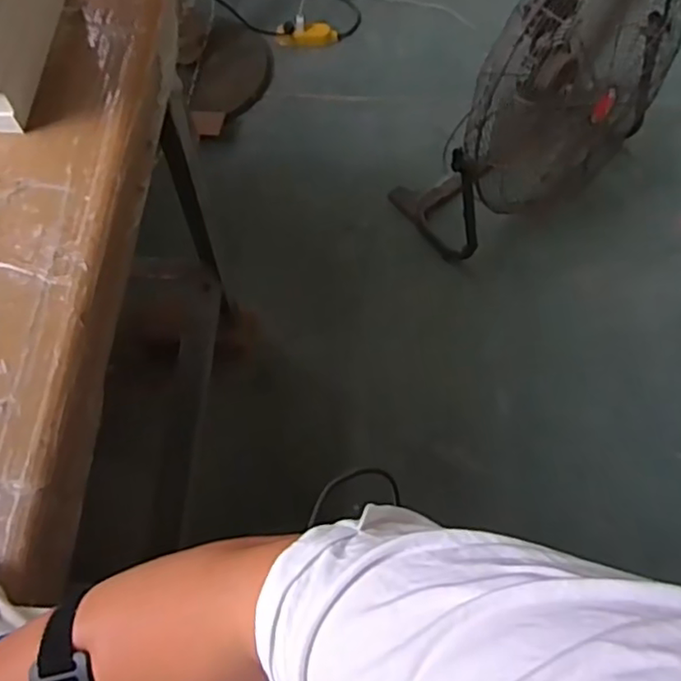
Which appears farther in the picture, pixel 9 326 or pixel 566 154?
pixel 566 154

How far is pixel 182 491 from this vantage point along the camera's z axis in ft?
3.321

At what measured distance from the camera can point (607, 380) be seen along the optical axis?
1.445 m

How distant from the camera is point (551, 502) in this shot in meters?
1.356

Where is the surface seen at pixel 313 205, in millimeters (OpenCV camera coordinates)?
(-69, -355, 1658)

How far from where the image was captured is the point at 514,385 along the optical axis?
1431 millimetres

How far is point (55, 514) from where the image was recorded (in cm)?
48.9

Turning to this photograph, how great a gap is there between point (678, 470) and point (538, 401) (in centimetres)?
30.3

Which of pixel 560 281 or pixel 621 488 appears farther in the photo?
pixel 560 281

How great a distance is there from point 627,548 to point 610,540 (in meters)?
0.035

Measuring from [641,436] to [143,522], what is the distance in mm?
1033

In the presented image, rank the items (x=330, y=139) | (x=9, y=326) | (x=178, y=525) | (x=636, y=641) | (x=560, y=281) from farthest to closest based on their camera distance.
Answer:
(x=330, y=139) → (x=560, y=281) → (x=178, y=525) → (x=9, y=326) → (x=636, y=641)

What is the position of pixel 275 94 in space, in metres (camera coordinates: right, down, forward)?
(-0.178, -0.671, 1.722)

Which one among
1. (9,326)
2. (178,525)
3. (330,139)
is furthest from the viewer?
(330,139)

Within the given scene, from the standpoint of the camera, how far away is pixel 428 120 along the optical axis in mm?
1693

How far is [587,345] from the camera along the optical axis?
1.470 meters

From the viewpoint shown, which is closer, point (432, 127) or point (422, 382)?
point (422, 382)

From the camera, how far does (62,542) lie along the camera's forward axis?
502 mm

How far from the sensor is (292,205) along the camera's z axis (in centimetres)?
167.4

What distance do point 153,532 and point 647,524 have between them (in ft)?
3.210

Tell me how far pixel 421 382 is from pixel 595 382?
389 mm

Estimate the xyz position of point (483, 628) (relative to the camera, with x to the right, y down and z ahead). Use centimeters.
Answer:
(4.6, 9.3, 20.9)

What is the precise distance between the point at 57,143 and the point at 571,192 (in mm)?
1191
